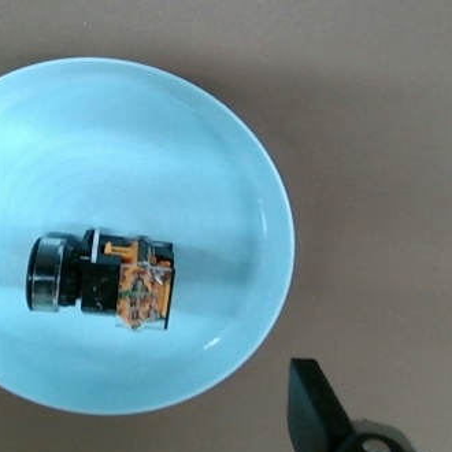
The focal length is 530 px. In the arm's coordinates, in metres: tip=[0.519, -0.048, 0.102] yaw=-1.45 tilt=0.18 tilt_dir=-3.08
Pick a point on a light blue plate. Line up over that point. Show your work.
Light blue plate: pixel (67, 144)
Where the gripper would land: (149, 251)
Gap right in the picture ≈ -0.039 m
Gap up in the picture ≈ 0.047 m
Picture right, in the arm's axes = (cos(yaw), sin(yaw)) = (cos(-1.45), sin(-1.45)) = (0.121, -0.993)
Picture up, in the arm's axes = (-sin(yaw), cos(yaw)) = (0.993, 0.121)
Move = gap right × picture right + gap up × picture up = -0.039 × (0.121, -0.993) + 0.047 × (0.993, 0.121) = (0.042, 0.044) m
New position = tip + move = (0.519, -0.048) + (0.042, 0.044) = (0.561, -0.004) m
Distance to move = √(0.042² + 0.044²) = 0.061 m
Already lined up (within 0.02 m)? 0.061 ≥ 0.02, so no
